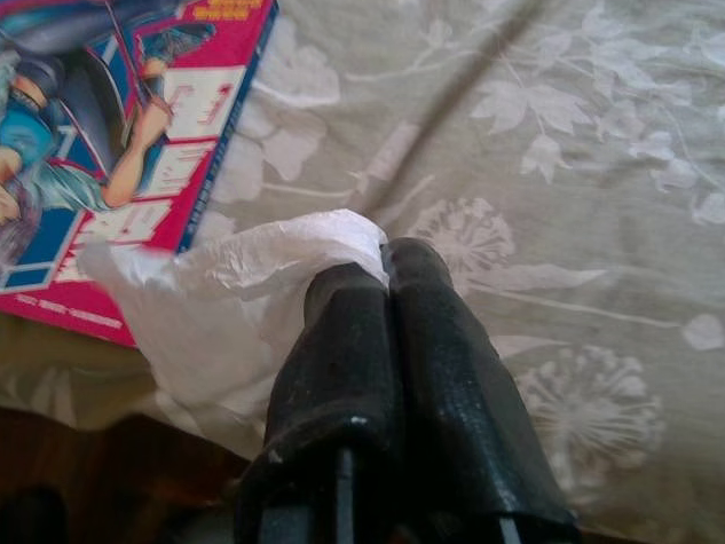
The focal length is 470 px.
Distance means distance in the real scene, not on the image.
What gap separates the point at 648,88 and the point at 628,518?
0.848ft

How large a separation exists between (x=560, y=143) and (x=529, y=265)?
78 mm

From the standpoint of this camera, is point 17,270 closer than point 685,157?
Yes

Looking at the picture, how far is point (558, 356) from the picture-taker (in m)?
0.24

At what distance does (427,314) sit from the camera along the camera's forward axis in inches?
2.67

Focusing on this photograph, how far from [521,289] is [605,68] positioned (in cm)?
15.6

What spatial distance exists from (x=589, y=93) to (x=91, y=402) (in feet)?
1.09

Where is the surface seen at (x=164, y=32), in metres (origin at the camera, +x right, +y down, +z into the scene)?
(-0.104, -0.126, 0.239)

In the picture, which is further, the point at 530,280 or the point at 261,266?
the point at 530,280

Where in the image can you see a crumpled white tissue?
(225, 299)

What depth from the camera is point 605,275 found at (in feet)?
0.84

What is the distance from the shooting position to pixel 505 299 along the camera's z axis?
245mm

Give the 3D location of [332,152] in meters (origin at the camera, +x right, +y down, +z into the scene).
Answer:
(-0.016, -0.064, 0.247)

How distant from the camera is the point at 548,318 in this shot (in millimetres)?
246

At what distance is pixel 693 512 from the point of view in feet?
0.85

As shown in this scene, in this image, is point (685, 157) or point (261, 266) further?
point (685, 157)

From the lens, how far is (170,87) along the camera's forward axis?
0.769ft

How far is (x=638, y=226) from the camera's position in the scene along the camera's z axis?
0.26 metres
